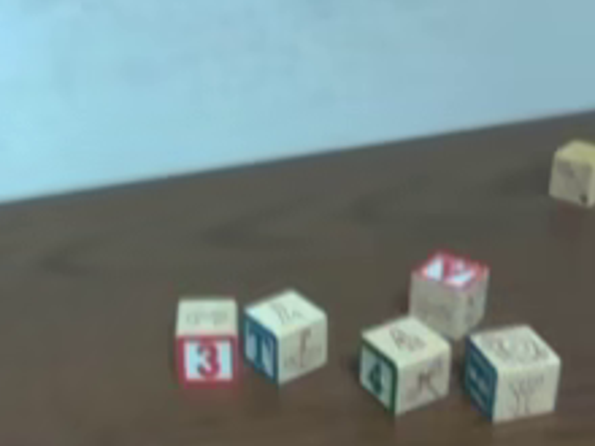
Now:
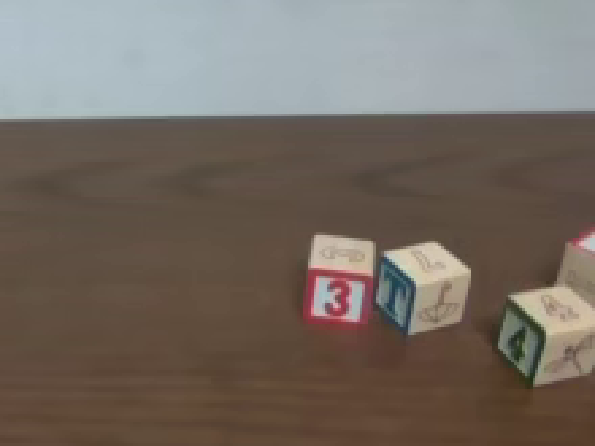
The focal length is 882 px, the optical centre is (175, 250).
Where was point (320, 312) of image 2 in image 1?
[194, 375]
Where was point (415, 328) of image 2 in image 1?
[283, 376]
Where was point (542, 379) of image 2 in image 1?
[402, 408]
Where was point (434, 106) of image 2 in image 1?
[287, 150]
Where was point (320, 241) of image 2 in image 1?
[184, 308]
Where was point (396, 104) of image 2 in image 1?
[251, 153]
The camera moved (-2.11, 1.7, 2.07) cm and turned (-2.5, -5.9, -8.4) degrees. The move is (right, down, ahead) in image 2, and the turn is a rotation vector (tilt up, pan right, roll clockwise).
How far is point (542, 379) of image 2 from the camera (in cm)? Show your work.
Same point in image 1: (402, 408)
Lens distortion: small
With the camera's turn undone = (402, 408) rotated by (2.5, 5.9, 8.4) degrees = (476, 412)
Shift in x = 476 - 542 = -66 px
Pixels from centre = 476 - 175 = 301 px
Depth = (focal length * move right - pixels from centre * move ahead) / shift = (882 * (-2.11) - 301 * 2.07) / (-66) = (-1861.02 - 623.07) / (-66) = -2484.09 / (-66) = 37.6 cm
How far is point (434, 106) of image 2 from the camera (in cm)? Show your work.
Same point in image 1: (287, 150)
Lens distortion: small
With the camera's turn undone = (287, 150) rotated by (2.5, 5.9, 8.4) degrees = (398, 133)
Shift in x = 398 - 434 = -36 px
Pixels from centre = 398 - 175 = 223 px
Depth = (focal length * move right - pixels from centre * move ahead) / shift = (882 * (-2.11) - 223 * 2.07) / (-36) = (-1861.02 - 461.61) / (-36) = -2322.63 / (-36) = 64.5 cm
